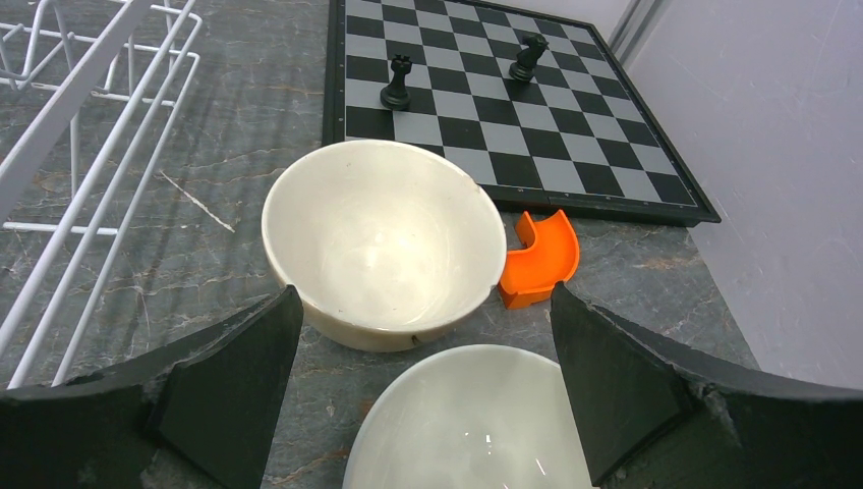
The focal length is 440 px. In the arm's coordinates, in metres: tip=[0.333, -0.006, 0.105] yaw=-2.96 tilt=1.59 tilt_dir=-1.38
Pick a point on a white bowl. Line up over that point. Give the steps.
White bowl: pixel (382, 226)
Spot straight below the gripper: (404, 342)
Error right in the picture ≈ -0.009 m
Error up in the picture ≈ 0.094 m
Picture right, in the arm's axes = (cos(yaw), sin(yaw)) = (cos(-2.96), sin(-2.96)) = (-0.984, -0.181)
Picture up, in the arm's axes = (-sin(yaw), cos(yaw)) = (0.181, -0.984)
Move = error right × picture right + error up × picture up = -0.009 × (-0.984, -0.181) + 0.094 × (0.181, -0.984) = (0.026, -0.091) m
New position = tip + move = (0.333, -0.006) + (0.026, -0.091) = (0.359, -0.097) m
Distance to move = √(0.026² + (-0.091)²) = 0.095 m
Already lined up (within 0.02 m)? 0.095 ≥ 0.02, so no
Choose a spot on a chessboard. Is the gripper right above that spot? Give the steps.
Chessboard: pixel (556, 140)
Spot straight below the gripper: (404, 342)
Error right in the picture ≈ 0.126 m
Error up in the picture ≈ 0.218 m
Picture right, in the arm's axes = (cos(yaw), sin(yaw)) = (cos(-2.96), sin(-2.96)) = (-0.984, -0.181)
Picture up, in the arm's axes = (-sin(yaw), cos(yaw)) = (0.181, -0.984)
Move = error right × picture right + error up × picture up = 0.126 × (-0.984, -0.181) + 0.218 × (0.181, -0.984) = (-0.085, -0.237) m
New position = tip + move = (0.333, -0.006) + (-0.085, -0.237) = (0.248, -0.243) m
Distance to move = √((-0.085)² + (-0.237)²) = 0.252 m
Lined up (within 0.02 m)? 0.252 ≥ 0.02, so no
